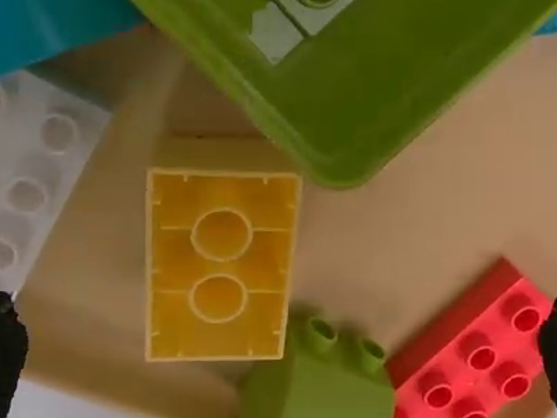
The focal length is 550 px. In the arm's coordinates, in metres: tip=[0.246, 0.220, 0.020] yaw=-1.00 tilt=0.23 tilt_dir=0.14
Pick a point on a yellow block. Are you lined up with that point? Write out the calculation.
Yellow block: at (220, 265)
Going straight down, the gripper lands at: (268, 252)
Gap right in the picture ≈ -0.011 m
Gap up in the picture ≈ -0.002 m
Picture right, in the arm's axes = (cos(yaw), sin(yaw)) = (cos(-1.00), sin(-1.00)) = (0.540, -0.841)
Picture up, in the arm's axes = (-sin(yaw), cos(yaw)) = (0.841, 0.540)
Move = gap right × picture right + gap up × picture up = -0.011 × (0.540, -0.841) + (-0.002) × (0.841, 0.540) = (-0.008, 0.008) m
New position = tip + move = (0.246, 0.220) + (-0.008, 0.008) = (0.238, 0.228) m
Distance to move = √((-0.008)² + 0.008²) = 0.011 m
Lined up (within 0.02 m)? 0.011 < 0.02, so yes
